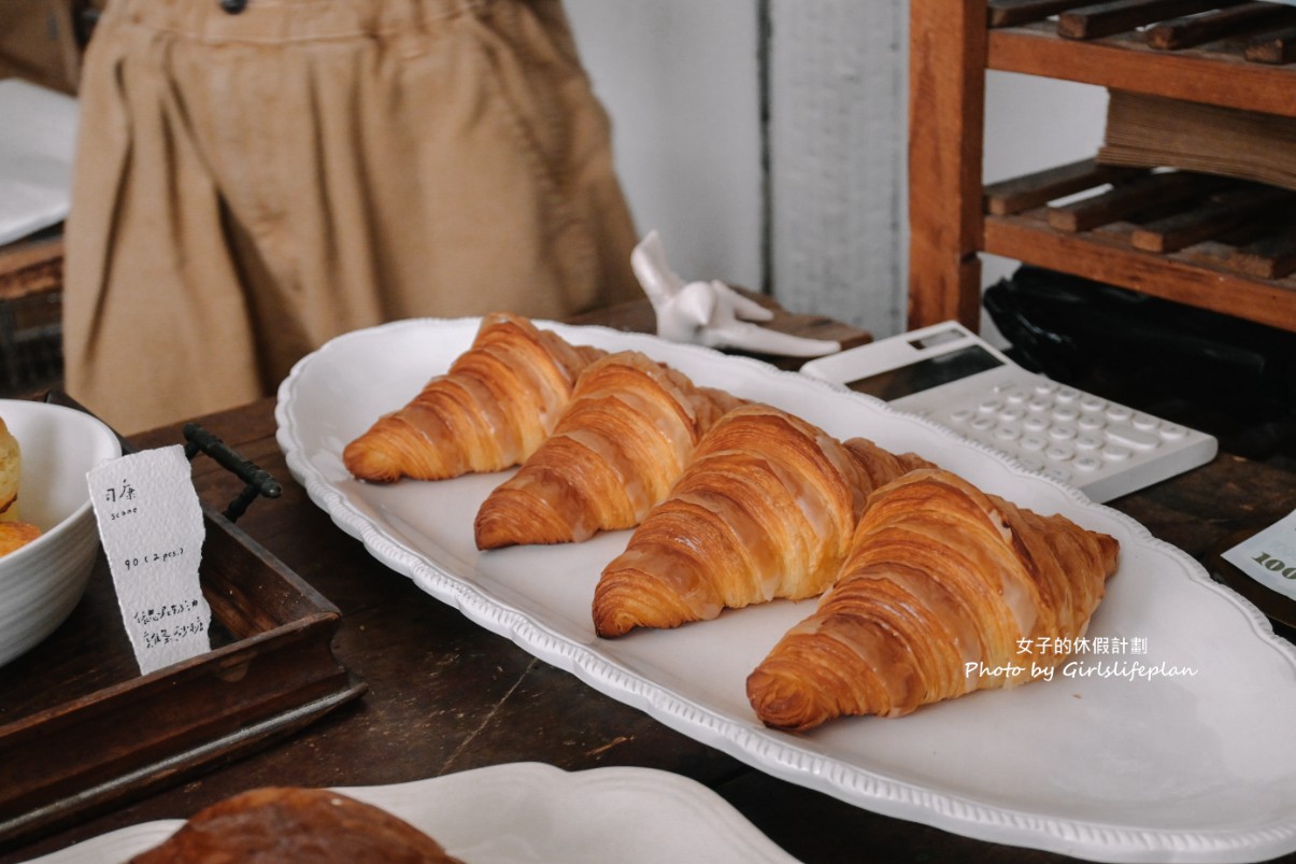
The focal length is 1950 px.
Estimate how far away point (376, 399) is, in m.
0.932
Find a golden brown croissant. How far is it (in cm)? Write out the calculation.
Location: (936, 605)
Opposite edges: (750, 693), (1105, 535)
Size in the image = √((1105 − 750)² + (693 − 535)²) = 389 px
True size ≈ 13.8 cm
Distance from the camera = focal length × true size / size in the image = 1950 × 13.8 / 389 = 69.2 cm
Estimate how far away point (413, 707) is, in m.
0.745
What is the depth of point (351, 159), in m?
1.136
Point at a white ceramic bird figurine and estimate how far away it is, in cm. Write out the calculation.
Location: (710, 311)
Opposite edges: (630, 265), (838, 351)
Size in the image = √((838 − 630)² + (351 − 265)²) = 225 px
True size ≈ 11.5 cm
Distance from the camera = focal length × true size / size in the image = 1950 × 11.5 / 225 = 99.7 cm
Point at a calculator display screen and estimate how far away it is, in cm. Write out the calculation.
Location: (927, 373)
Opposite edges: (851, 388), (997, 357)
Size in the image = √((997 − 851)² + (388 − 357)²) = 149 px
True size ≈ 7.2 cm
Distance from the camera = focal length × true size / size in the image = 1950 × 7.2 / 149 = 94.2 cm
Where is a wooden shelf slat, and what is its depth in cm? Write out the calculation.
Location: (1133, 199)
Opposite edges: (1049, 221), (1222, 178)
Size in the image = √((1222 − 1049)² + (221 − 178)²) = 178 px
True size ≈ 8.9 cm
Distance from the camera = focal length × true size / size in the image = 1950 × 8.9 / 178 = 97.5 cm
